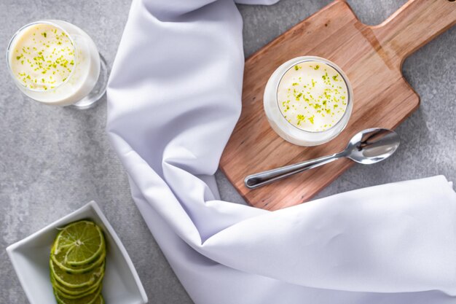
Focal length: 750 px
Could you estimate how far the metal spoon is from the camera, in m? 0.685
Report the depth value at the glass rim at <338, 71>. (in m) 0.671
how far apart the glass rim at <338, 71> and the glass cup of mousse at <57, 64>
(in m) 0.249
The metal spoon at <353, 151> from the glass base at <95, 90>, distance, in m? 0.249
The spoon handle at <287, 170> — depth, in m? 0.679
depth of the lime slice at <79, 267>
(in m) 0.661
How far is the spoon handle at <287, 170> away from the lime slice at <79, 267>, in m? 0.204
